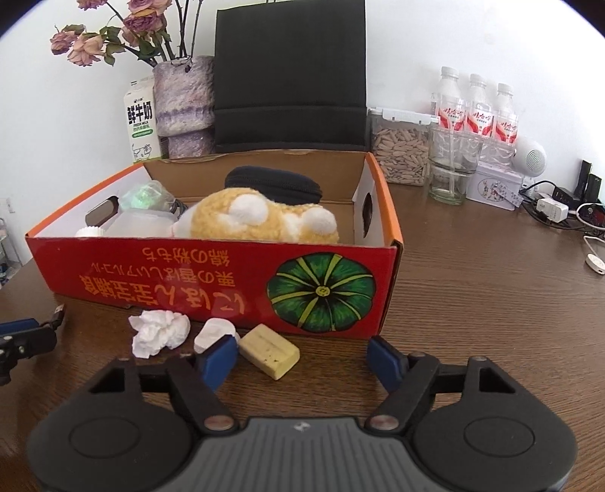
**Question:** Would the claim 'the yellow block @ column 263, row 347 sits to the left of the white tissue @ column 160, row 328 from the camera's view' be accurate?
**Answer:** no

**Question:** Would the white tissue have to move rightward in the image to sit directly above or below the white round cap @ column 446, row 70?
**Answer:** yes

**Question:** Suppose a cable pulls the white round cap @ column 446, row 70 and the yellow block @ column 263, row 347 toward the lens at the same speed. Does the white round cap @ column 446, row 70 arrive first?
**Answer:** no

**Question:** Dragging the mouse pointer from the yellow block @ column 263, row 347 to the white round cap @ column 446, row 70 in this image, which way would it move, right or left?
**Answer:** right

